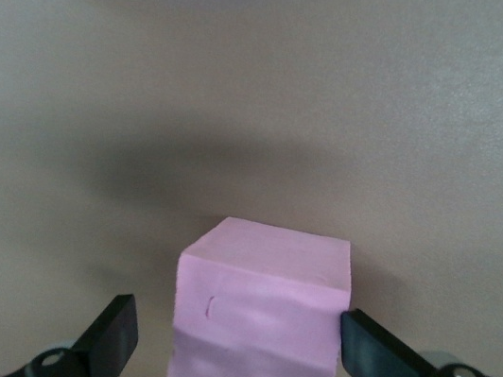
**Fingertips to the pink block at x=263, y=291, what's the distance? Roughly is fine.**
0.04 m

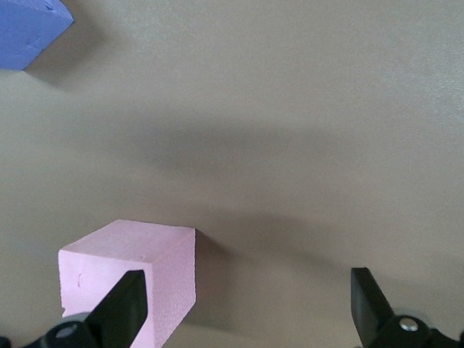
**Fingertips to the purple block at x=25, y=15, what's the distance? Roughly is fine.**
0.21 m

